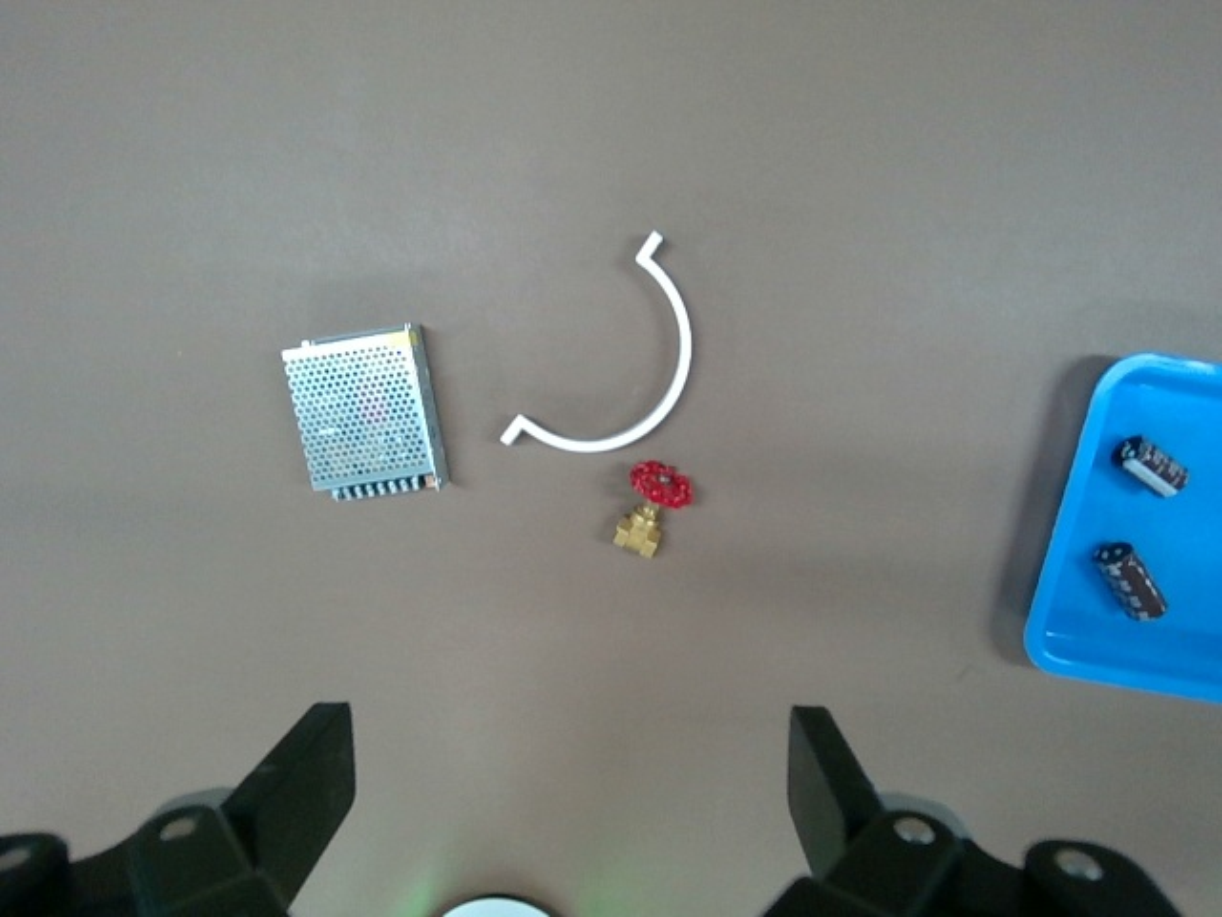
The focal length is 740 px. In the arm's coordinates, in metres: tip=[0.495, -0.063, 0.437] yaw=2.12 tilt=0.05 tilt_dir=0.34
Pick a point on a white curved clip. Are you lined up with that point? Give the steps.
White curved clip: pixel (524, 425)
Where the gripper would land: (610, 467)
Gap right in the image ≈ -0.066 m
Gap up in the image ≈ 0.038 m
Image right, in the arm's axes = (cos(yaw), sin(yaw)) = (cos(2.12), sin(2.12)) = (-0.522, 0.853)
Image up, in the arm's axes = (-sin(yaw), cos(yaw)) = (-0.853, -0.522)
Move = gap right × image right + gap up × image up = -0.066 × (-0.522, 0.853) + 0.038 × (-0.853, -0.522) = (0.002, -0.076) m
New position = tip + move = (0.495, -0.063) + (0.002, -0.076) = (0.497, -0.139) m
Distance to move = √(0.002² + (-0.076)²) = 0.076 m
Lined up (within 0.02 m)? 0.076 ≥ 0.02, so no
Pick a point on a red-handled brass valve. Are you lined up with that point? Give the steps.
Red-handled brass valve: pixel (663, 488)
Where the gripper would land: (610, 467)
Gap right in the image ≈ 0.041 m
Gap up in the image ≈ -0.011 m
Image right, in the arm's axes = (cos(yaw), sin(yaw)) = (cos(2.12), sin(2.12)) = (-0.522, 0.853)
Image up, in the arm's axes = (-sin(yaw), cos(yaw)) = (-0.853, -0.522)
Move = gap right × image right + gap up × image up = 0.041 × (-0.522, 0.853) + (-0.011) × (-0.853, -0.522) = (-0.012, 0.041) m
New position = tip + move = (0.495, -0.063) + (-0.012, 0.041) = (0.483, -0.022) m
Distance to move = √((-0.012)² + 0.041²) = 0.043 m
Lined up (within 0.02 m)? 0.043 ≥ 0.02, so no
